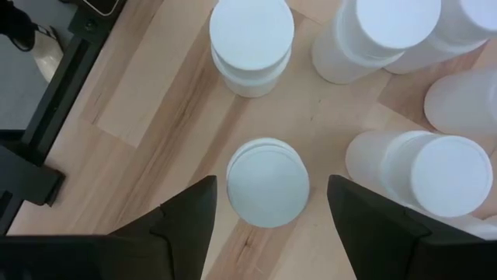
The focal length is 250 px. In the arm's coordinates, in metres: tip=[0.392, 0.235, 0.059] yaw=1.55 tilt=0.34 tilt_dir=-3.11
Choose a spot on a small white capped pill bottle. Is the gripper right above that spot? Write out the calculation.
Small white capped pill bottle: at (267, 183)
Where the gripper would land: (274, 184)
Error right in the image ≈ -0.002 m
Error up in the image ≈ 0.001 m
Image right, in the arm's axes = (cos(yaw), sin(yaw)) = (cos(1.55), sin(1.55)) = (0.021, 1.000)
Image up, in the arm's axes = (-sin(yaw), cos(yaw)) = (-1.000, 0.021)
Move = error right × image right + error up × image up = -0.002 × (0.021, 1.000) + 0.001 × (-1.000, 0.021) = (-0.001, -0.002) m
Target = tip + move = (0.392, 0.235) + (-0.001, -0.002) = (0.391, 0.233) m
Length of the move = √((-0.001)² + (-0.002)²) = 0.002 m
Lined up (within 0.02 m)? 0.002 < 0.02, so yes
